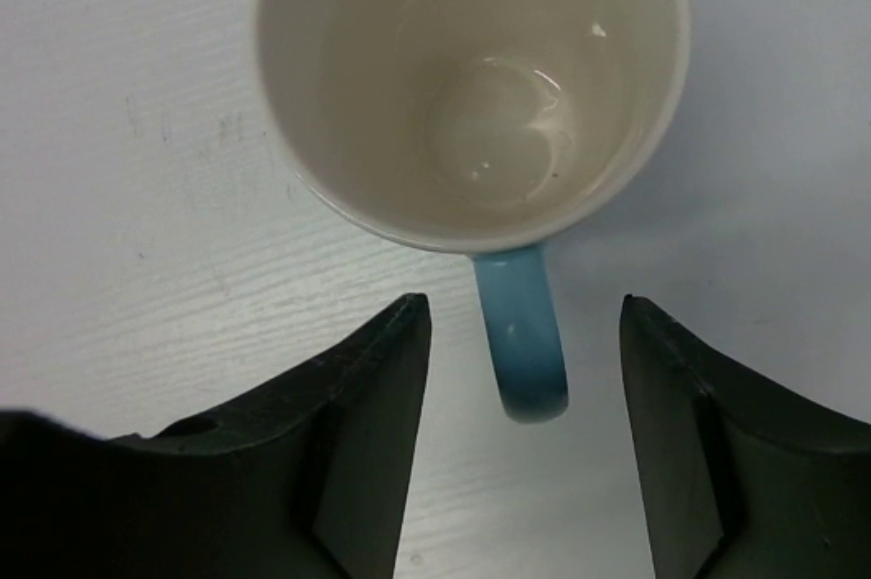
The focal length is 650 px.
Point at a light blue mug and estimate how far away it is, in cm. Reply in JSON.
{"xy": [539, 92], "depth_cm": 21.1}
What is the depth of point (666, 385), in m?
0.097
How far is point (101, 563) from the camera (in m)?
0.043
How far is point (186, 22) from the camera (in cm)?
22.5
